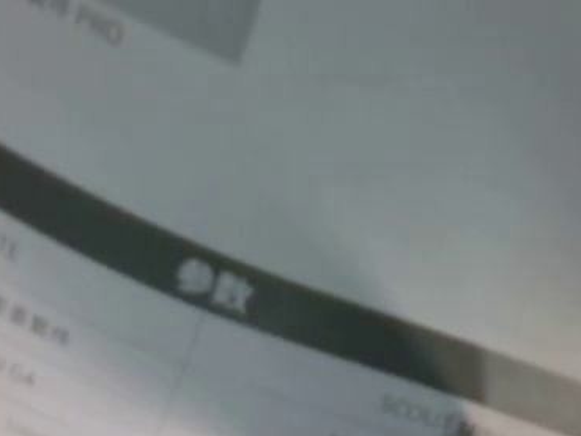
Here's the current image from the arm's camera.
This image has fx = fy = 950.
Question: Tell me the distance from the viewpoint to the spot at pixel (410, 101). [centimetres] Roughly is fine.
Answer: Approximately 11 cm.

Question: The spot at pixel (435, 115): more than 20 cm from the lens or not?
Answer: No.

Question: Can you tell if the spot at pixel (526, 5) is more than 5.3 cm away from the camera?
Answer: Yes.

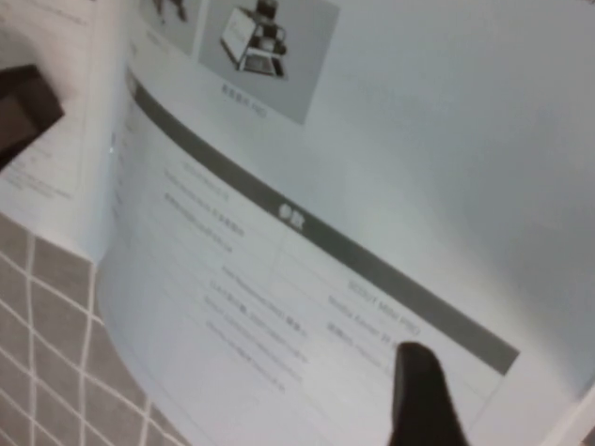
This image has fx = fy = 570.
Question: Tell me the distance from the viewpoint to the spot at pixel (102, 367). [centimetres] Roughly is fine.
Answer: Approximately 32 cm.

Question: The spot at pixel (389, 331): more than 7 cm from the lens or not?
Answer: Yes.

Question: Can you tell if the spot at pixel (85, 185) is more than 10 cm away from the camera?
Answer: Yes.

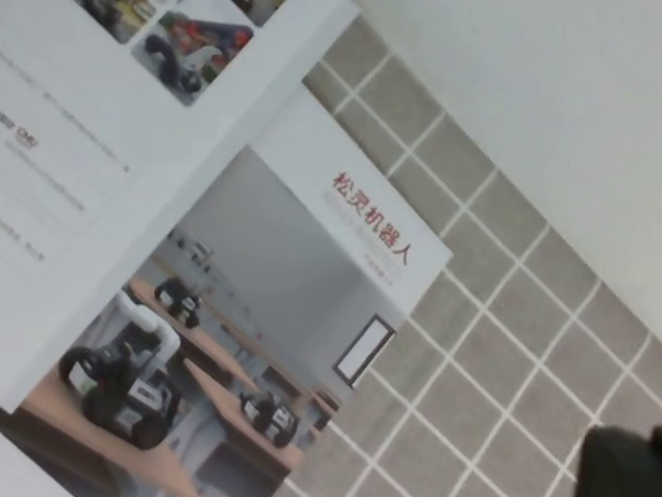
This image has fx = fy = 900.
Question: Tell me the distance from the viewpoint to the Chinese title near (371, 217). [centimetres] Roughly is fine.
Answer: Approximately 52 cm.

Question: The spot at pixel (140, 178): more than 24 cm from the lens or not?
Answer: Yes.

Question: Can you tell if the spot at pixel (128, 131) is more than 33 cm away from the camera?
Answer: Yes.

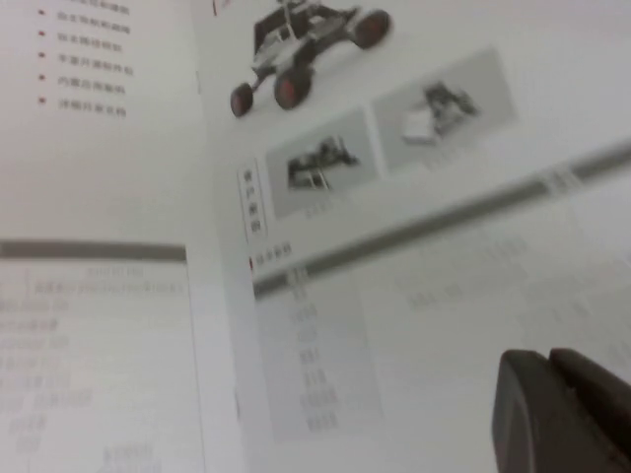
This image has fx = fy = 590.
Question: Tell me the distance from the viewpoint to the spot at pixel (248, 17). [centimetres] Roughly is fine.
Answer: Approximately 29 cm.

Question: The spot at pixel (608, 423): more than 4 cm from the lens or not?
Answer: Yes.

Question: Can you tell if the spot at pixel (613, 447) is more than 16 cm away from the camera?
Answer: No.

